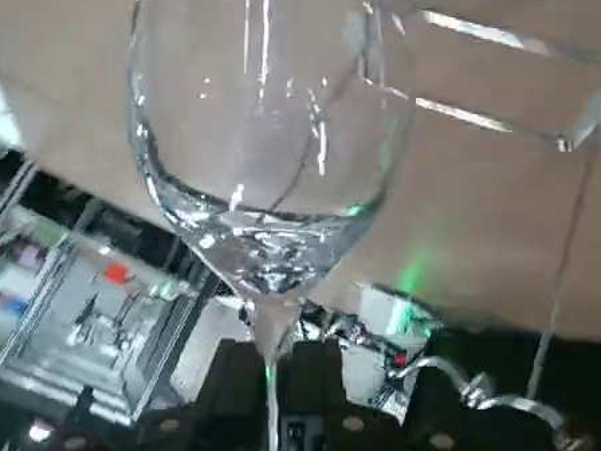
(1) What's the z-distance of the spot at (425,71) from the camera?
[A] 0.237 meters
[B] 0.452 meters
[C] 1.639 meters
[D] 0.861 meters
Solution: B
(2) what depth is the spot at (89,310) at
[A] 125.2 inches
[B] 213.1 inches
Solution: B
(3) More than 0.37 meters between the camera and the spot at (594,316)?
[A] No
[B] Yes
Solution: B
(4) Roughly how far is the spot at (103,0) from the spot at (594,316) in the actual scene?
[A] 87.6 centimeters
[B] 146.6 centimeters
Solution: A
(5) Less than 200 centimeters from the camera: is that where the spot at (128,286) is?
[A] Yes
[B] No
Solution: B
